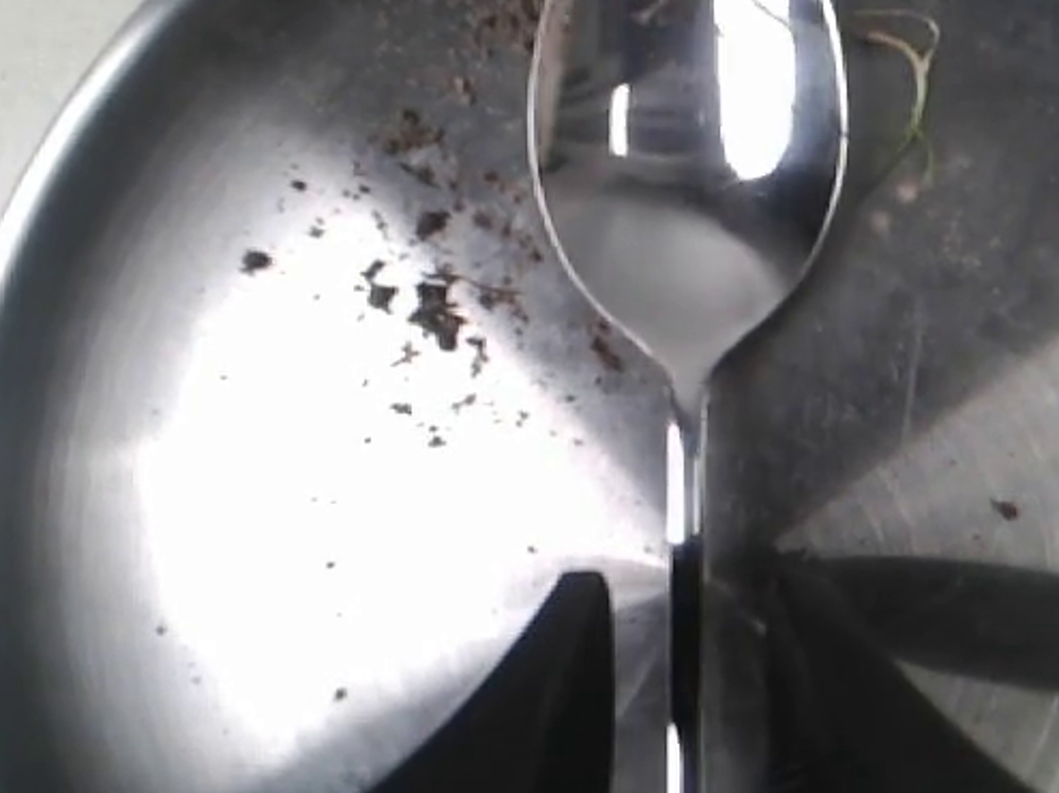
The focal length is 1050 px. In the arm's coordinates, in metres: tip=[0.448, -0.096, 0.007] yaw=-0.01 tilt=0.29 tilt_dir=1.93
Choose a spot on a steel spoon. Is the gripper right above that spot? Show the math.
Steel spoon: pixel (687, 97)
Where the gripper would land: (704, 601)
Error right in the picture ~ -0.002 m
Error up in the picture ~ 0.063 m
Picture right, in the arm's axes = (cos(yaw), sin(yaw)) = (cos(-0.01), sin(-0.01)) = (1.000, -0.010)
Picture up, in the arm's axes = (-sin(yaw), cos(yaw)) = (0.010, 1.000)
Move = error right * picture right + error up * picture up = -0.002 * (1.000, -0.010) + 0.063 * (0.010, 1.000) = (-0.001, 0.063) m
Goal = tip + move = (0.448, -0.096) + (-0.001, 0.063) = (0.447, -0.033) m
Length of the move = sqrt((-0.001)**2 + 0.063**2) = 0.063 m
Lined up (within 0.02 m)? 0.063 >= 0.02, so no
